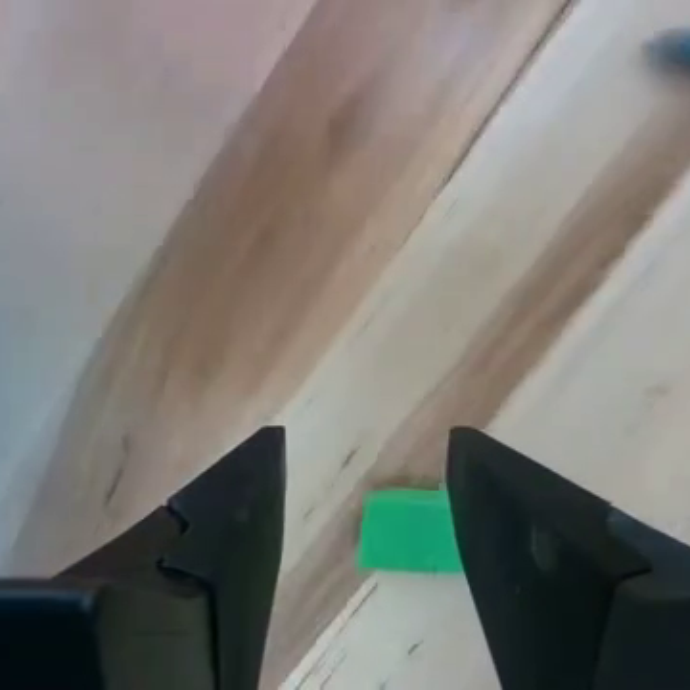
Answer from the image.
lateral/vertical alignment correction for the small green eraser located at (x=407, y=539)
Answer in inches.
right: 0.4, down: 1.5
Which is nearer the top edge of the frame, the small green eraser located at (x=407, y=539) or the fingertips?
the fingertips
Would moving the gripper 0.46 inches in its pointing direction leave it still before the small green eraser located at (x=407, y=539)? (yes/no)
yes
